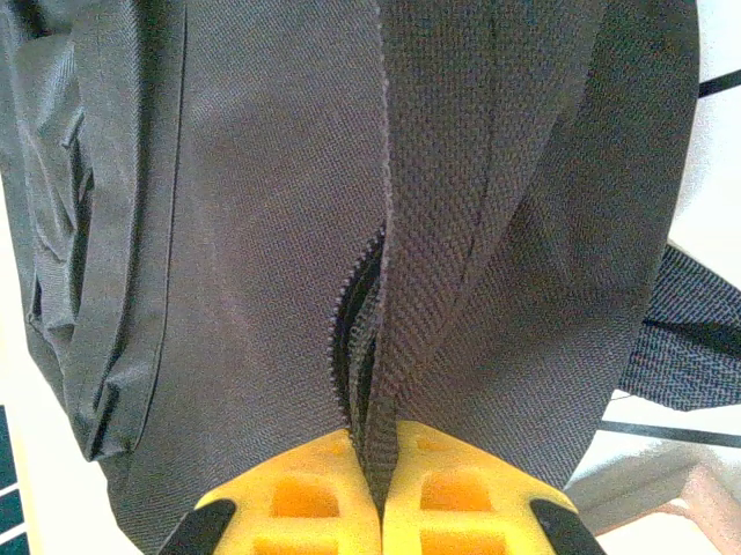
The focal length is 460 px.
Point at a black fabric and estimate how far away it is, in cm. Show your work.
Pixel: (686, 359)
Edge pixels: (674, 408), (719, 278)
Apparent span = √((719 − 674)² + (408 − 278)²) = 138 px
Real span ≈ 4.0 cm
Depth = focal length × real span / apparent span = 460 × 4.0 / 138 = 13.3 cm
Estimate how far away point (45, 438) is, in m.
0.59
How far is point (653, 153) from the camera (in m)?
0.13
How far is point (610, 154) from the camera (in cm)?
13.0
